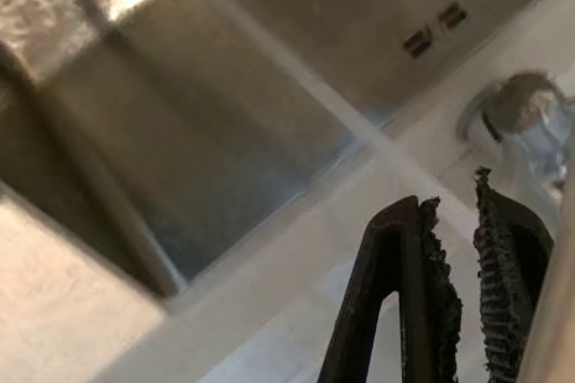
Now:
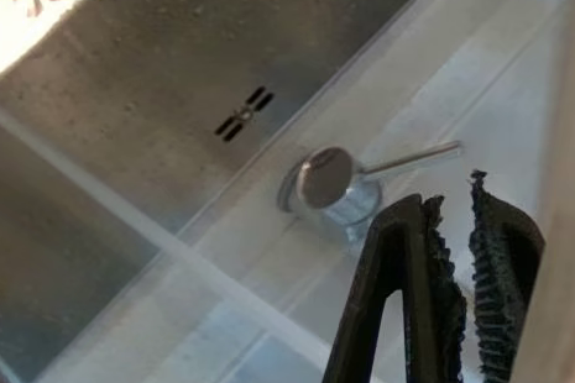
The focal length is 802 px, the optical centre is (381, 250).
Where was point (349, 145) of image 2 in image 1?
[547, 70]
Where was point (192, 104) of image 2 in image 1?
[380, 15]
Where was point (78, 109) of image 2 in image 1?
[263, 9]
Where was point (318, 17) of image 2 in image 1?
out of view
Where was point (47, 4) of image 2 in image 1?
out of view
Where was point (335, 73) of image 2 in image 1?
out of view
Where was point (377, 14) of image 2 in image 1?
out of view
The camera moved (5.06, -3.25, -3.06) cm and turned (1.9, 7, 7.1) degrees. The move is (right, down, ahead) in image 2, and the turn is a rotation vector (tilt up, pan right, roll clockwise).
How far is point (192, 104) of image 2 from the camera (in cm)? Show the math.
Same point in image 1: (380, 15)
Lens distortion: small
With the camera's turn undone = (380, 15) rotated by (-1.9, -7, -7.1) degrees = (255, 49)
Disparity in x = 255 - 192 = 63 px
Pixels from centre = 255 - 381 = -126 px
Depth = (focal length · move right - pixels from centre · move ahead) / disparity = (802 · 5.06 - (-126) · (-3.06)) / 63 = (4058.12 - 385.56) / 63 = 3672.56 / 63 = 58.3 cm
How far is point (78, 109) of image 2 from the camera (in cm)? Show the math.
Same point in image 1: (263, 9)
Lens distortion: small
With the camera's turn undone = (263, 9) rotated by (-1.9, -7, -7.1) degrees = (134, 54)
Disparity in x = 134 - 78 = 56 px
Pixels from centre = 134 - 381 = -247 px
Depth = (focal length · move right - pixels from centre · move ahead) / disparity = (802 · 5.06 - (-247) · (-3.06)) / 56 = (4058.12 - 755.82) / 56 = 3302.3 / 56 = 59.0 cm
